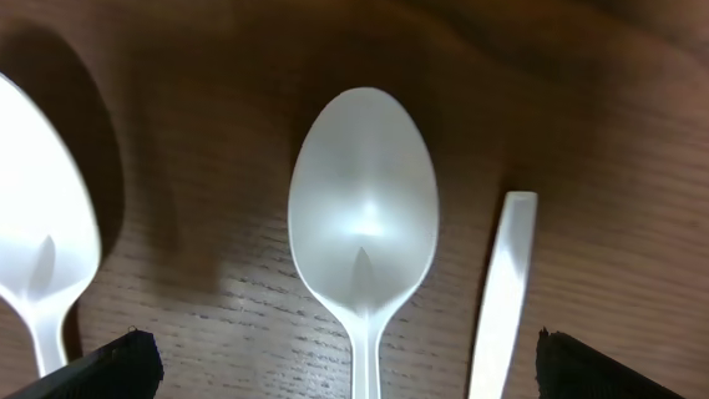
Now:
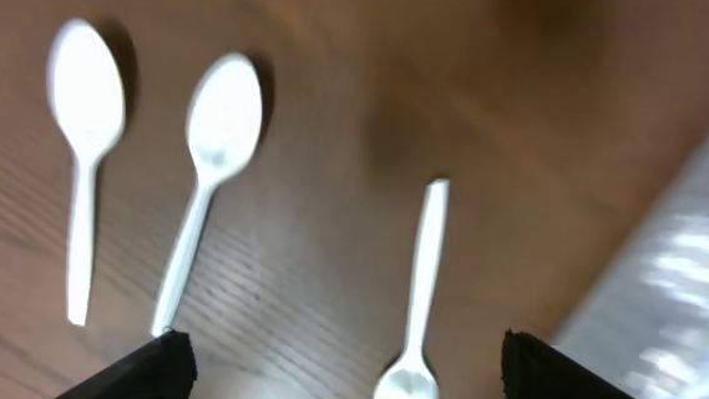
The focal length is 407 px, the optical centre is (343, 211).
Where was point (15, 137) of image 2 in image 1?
out of view
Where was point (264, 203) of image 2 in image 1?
[183, 314]
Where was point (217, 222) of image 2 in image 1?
hidden
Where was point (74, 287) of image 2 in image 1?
out of view
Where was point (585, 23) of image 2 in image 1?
out of view
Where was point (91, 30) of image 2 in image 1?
out of view
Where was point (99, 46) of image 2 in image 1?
out of view
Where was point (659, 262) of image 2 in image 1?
out of view
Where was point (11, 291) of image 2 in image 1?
out of view
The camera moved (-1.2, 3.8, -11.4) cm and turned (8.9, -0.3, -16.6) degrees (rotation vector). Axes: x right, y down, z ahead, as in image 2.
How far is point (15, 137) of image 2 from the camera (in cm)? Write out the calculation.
Match in image 1: out of view, so can't triangulate
Depth by eye ≈ 22.4 cm
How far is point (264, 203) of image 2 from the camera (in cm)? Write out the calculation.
Match in image 1: (183, 314)
Lens distortion: small
Corrected for the turn = (183, 314) rotated by (-8.9, 0.3, 16.6) degrees = (146, 330)
Disparity in y = 330 - 203 = 127 px
Pixels from centre = 330 - 211 = 119 px
Depth = (focal length · move down - pixels from centre · move ahead) / disparity = (407 · 3.8 - 119 · (-11.4)) / 127 = (1546.6 - (-1356.6)) / 127 = 2903.2 / 127 = 22.9 cm
